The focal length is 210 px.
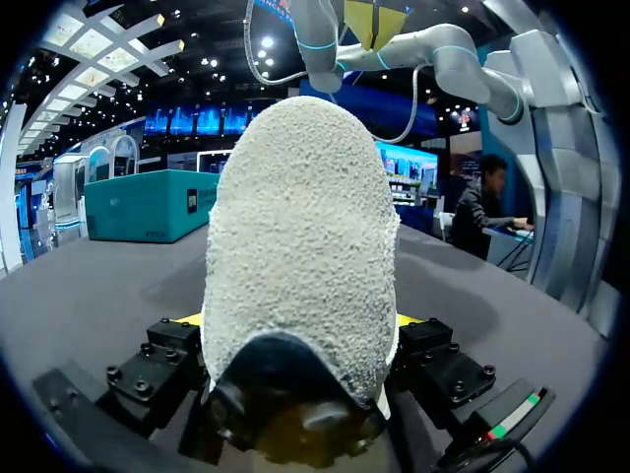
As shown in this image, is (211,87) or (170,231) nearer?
(170,231)

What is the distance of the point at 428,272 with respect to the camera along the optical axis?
0.870ft

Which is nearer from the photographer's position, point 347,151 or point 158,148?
point 347,151

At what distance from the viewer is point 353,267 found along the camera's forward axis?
2.35 inches

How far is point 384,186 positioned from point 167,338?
0.098m

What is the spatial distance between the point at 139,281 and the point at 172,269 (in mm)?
55

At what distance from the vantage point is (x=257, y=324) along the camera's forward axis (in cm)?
5.5

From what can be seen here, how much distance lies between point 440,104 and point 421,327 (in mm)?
5352

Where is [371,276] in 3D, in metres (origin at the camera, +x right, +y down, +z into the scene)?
(0.019, 0.012, 0.060)

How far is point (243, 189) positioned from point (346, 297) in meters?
0.046

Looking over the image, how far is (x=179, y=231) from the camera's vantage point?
14.41 inches

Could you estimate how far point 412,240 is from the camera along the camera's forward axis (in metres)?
0.439

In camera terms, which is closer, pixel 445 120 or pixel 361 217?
pixel 361 217

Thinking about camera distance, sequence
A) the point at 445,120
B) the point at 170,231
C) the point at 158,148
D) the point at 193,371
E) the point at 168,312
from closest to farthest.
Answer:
the point at 193,371 → the point at 168,312 → the point at 170,231 → the point at 445,120 → the point at 158,148

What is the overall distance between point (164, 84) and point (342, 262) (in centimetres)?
641.3

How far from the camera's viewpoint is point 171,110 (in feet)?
12.568

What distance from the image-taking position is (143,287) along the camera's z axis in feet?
0.587

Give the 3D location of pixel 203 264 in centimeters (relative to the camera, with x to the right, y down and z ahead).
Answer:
(-14.7, 4.0, 26.4)

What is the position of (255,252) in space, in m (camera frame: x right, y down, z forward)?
(-0.016, 0.005, 0.060)

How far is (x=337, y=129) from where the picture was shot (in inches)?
2.64

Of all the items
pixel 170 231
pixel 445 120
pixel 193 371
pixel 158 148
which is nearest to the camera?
pixel 193 371

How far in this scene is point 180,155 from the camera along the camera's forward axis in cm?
431.8

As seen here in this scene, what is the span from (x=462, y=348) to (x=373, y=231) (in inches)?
5.69
